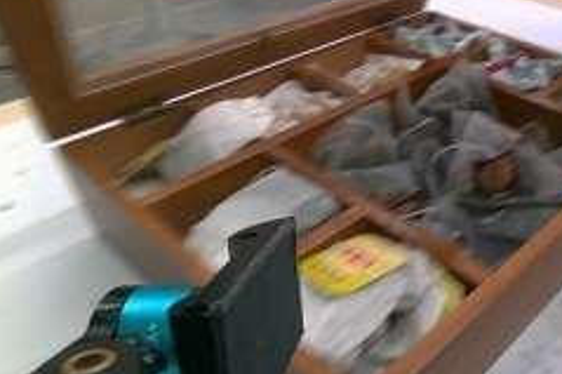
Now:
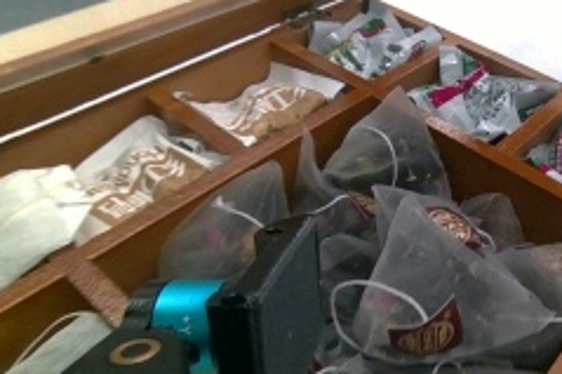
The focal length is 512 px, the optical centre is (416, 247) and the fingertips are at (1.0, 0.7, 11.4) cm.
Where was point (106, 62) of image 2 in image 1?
[268, 42]
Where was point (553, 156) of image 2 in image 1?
out of view
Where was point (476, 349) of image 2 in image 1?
[526, 198]
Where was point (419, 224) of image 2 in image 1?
[485, 128]
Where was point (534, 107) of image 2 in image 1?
[561, 73]
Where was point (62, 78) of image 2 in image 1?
[243, 51]
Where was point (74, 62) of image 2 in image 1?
[252, 39]
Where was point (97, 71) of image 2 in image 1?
[262, 49]
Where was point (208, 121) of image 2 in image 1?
[333, 80]
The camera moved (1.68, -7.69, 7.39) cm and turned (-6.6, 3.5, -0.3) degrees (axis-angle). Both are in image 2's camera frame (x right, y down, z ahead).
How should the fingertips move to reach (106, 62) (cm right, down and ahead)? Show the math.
Same point in image 1: (268, 42)
Lens distortion: small
With the camera's turn undone = (268, 42) rotated by (6.6, -3.5, 0.3) degrees = (225, -36)
Disparity in x = 225 - 106 = 119 px
Pixels from centre = 225 - 416 = -191 px
Depth = (focal length * move right - pixels from centre * move ahead) / disparity = (512 * 1.68 - (-191) * 7.39) / 119 = (860.16 - (-1411.49)) / 119 = 2271.65 / 119 = 19.1 cm
Right of the camera: about -11.7 cm
Down from the camera: about -7.0 cm
Offset = (right, down, depth) - fingertips = (-11.7, -7.0, 19.1) - (1.0, 0.7, 11.4) = (-12.7, -7.7, 7.7) cm
Between the fingers? no
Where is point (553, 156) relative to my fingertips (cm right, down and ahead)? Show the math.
Same point in image 1: out of view, so can't triangulate
Depth: about 20.9 cm
Right of the camera = (x - centre x) * depth / focal length = (553 - 416) * 20.9 / 512 = 5.6 cm
Down from the camera = (y - centre y) * depth / focal length = (156 - 247) * 20.9 / 512 = -3.7 cm
Offset = (right, down, depth) - fingertips = (5.6, -3.7, 20.9) - (1.0, 0.7, 11.4) = (4.6, -4.4, 9.5) cm
Between the fingers? no
